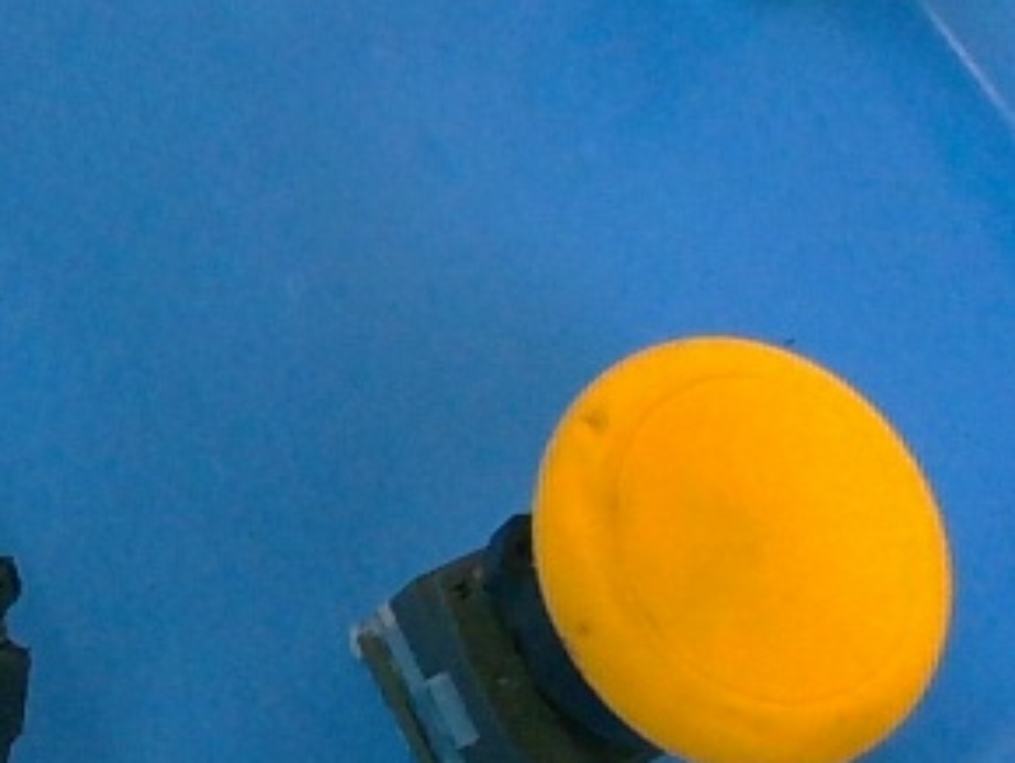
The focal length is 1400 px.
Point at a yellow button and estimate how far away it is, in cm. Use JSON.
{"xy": [736, 526], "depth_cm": 11.5}
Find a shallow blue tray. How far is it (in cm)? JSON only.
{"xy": [113, 124], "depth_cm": 20.3}
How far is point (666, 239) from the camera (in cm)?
22.2
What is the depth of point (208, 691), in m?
0.17
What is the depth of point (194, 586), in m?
0.17
